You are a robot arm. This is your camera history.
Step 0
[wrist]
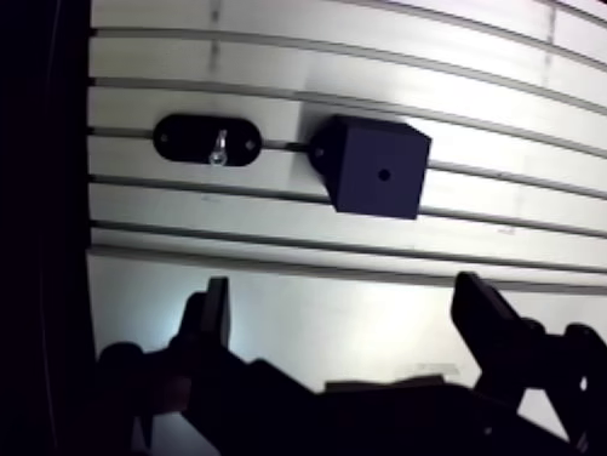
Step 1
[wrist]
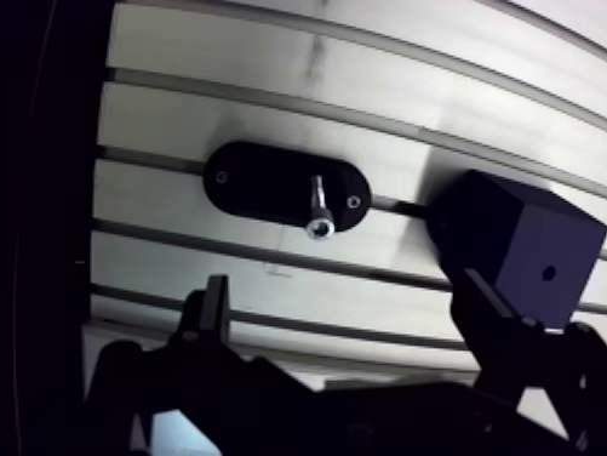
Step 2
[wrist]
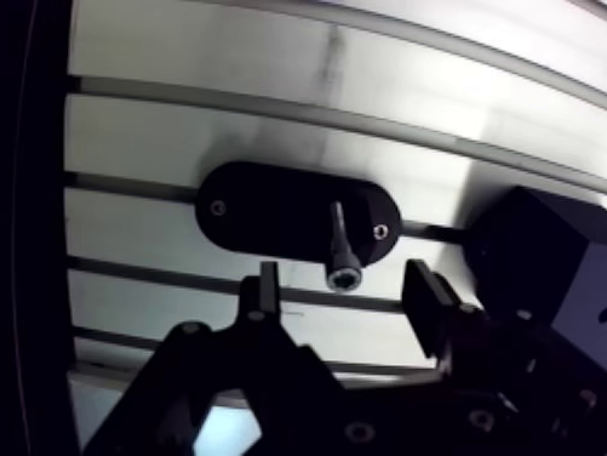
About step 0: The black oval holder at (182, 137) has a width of 1.8 in.
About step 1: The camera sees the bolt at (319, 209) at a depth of 9.8 in.
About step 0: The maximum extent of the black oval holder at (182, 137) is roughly 4.1 in.
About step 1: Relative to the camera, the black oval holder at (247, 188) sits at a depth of 10.9 in.
